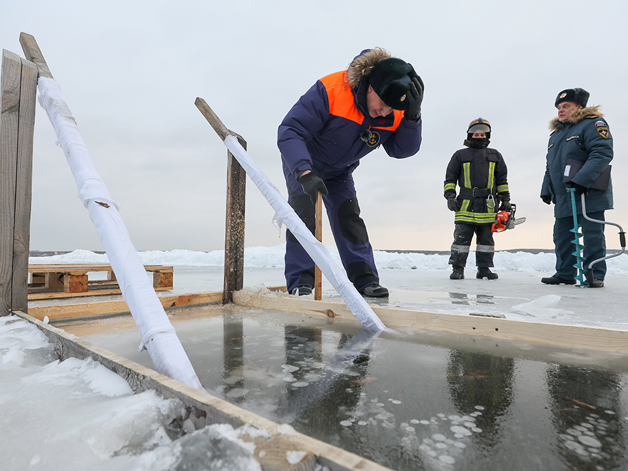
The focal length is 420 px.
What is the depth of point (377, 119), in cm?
256.5
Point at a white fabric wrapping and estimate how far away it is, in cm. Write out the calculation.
Position in the image: (118, 244)
Opposite edges: (40, 77), (191, 386)
Span in the image = sqrt((191 - 40)^2 + (386 - 77)^2) = 344 px
Actual span: about 116.5 cm
Depth = focal length * actual span / span in the image = 420 * 116.5 / 344 = 142.2 cm
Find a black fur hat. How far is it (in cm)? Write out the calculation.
Position in the image: (392, 81)
Opposite edges: (389, 57), (396, 109)
Span in the image = sqrt((396 - 389)^2 + (109 - 57)^2) = 52 px
Actual span: about 27.6 cm
Depth = focal length * actual span / span in the image = 420 * 27.6 / 52 = 222.9 cm
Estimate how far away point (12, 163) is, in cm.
198.1
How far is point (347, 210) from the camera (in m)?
2.93
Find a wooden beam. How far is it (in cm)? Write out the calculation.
Position in the image: (23, 186)
Opposite edges: (19, 310), (29, 63)
Span in the image = sqrt((29 - 19)^2 + (310 - 63)^2) = 247 px
Actual span: about 119.7 cm
Depth = focal length * actual span / span in the image = 420 * 119.7 / 247 = 203.5 cm
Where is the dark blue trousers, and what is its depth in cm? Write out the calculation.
Position in the image: (340, 230)
Opposite edges: (324, 180), (356, 288)
Span in the image = sqrt((356 - 324)^2 + (288 - 180)^2) = 113 px
Actual span: about 78.1 cm
Depth = focal length * actual span / span in the image = 420 * 78.1 / 113 = 290.3 cm
